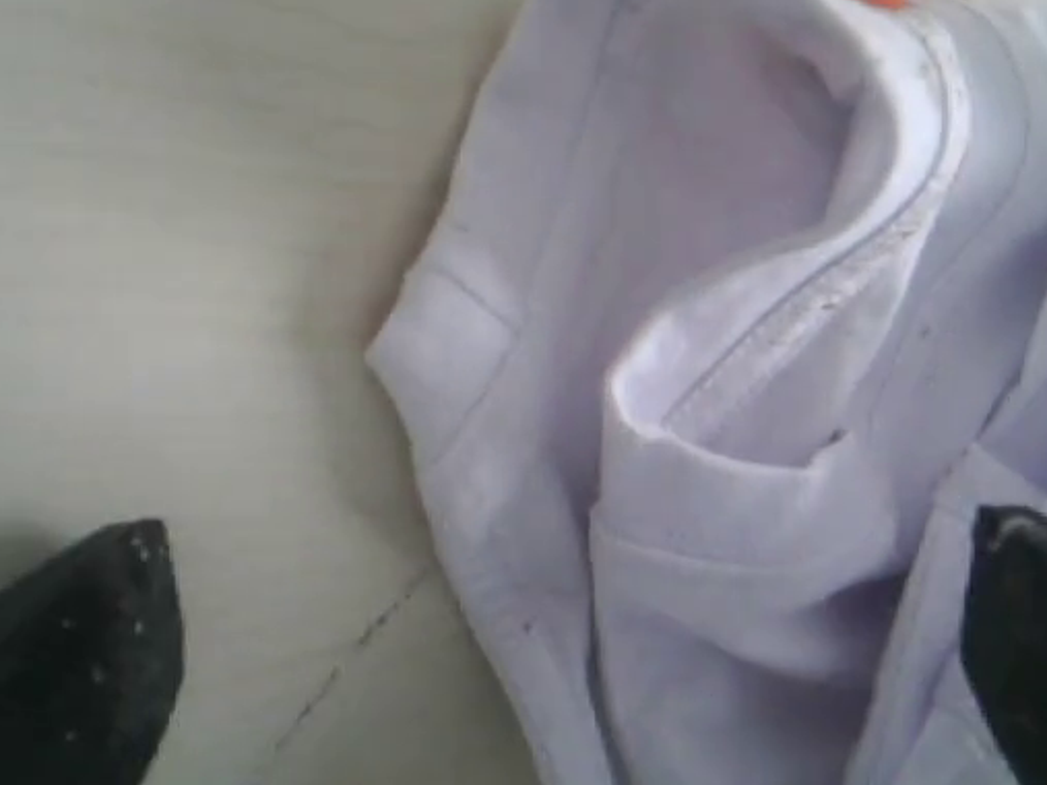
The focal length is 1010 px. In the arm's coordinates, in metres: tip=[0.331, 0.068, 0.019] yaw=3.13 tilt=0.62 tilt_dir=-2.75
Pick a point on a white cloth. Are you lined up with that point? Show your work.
White cloth: at (752, 310)
Spot straight below the gripper: (440, 510)
Offset right in the picture ≈ 0.041 m
Offset up in the picture ≈ 0.028 m
Picture right, in the arm's axes = (cos(yaw), sin(yaw)) = (cos(3.13), sin(3.13)) = (-1.000, 0.012)
Picture up, in the arm's axes = (-sin(yaw), cos(yaw)) = (-0.012, -1.000)
Move = offset right · picture right + offset up · picture up = 0.041 · (-1.000, 0.012) + 0.028 · (-0.012, -1.000) = (-0.041, -0.028) m
Goal = tip + move = (0.331, 0.068) + (-0.041, -0.028) = (0.290, 0.040) m
Distance to move = √((-0.041)² + (-0.028)²) = 0.050 m
Lined up (within 0.02 m)? 0.050 ≥ 0.02, so no
